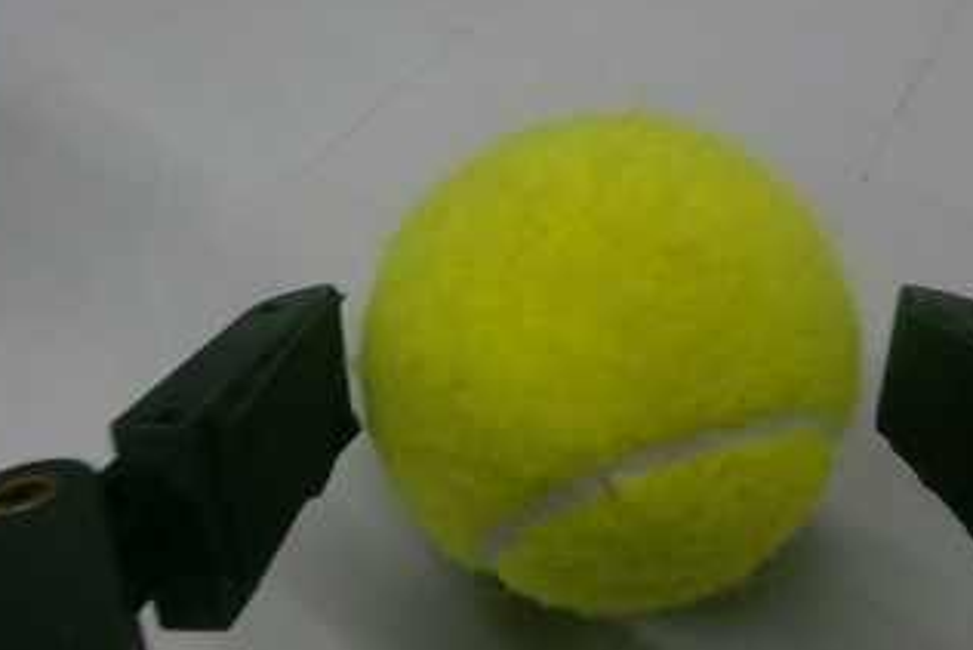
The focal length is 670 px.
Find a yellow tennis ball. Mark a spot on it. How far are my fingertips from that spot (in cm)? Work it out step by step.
Where the fingertips would meet: at (612, 343), depth ≈ 11.2 cm
Yellow tennis ball: at (608, 358), depth ≈ 6.9 cm
Ahead = object depth - fingertip depth = 6.9 - 11.2 = -4.3 cm
Right of the fingertips ≈ -0.4 cm
Down from the fingertips ≈ -0.1 cm
Straight-line distance = √(ahead² + right² + down²) = √((-4.3)² + (-0.4)² + (-0.1)²) = 4.3 cm
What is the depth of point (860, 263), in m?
0.149
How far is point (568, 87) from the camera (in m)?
0.186
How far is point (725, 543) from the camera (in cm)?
7.6
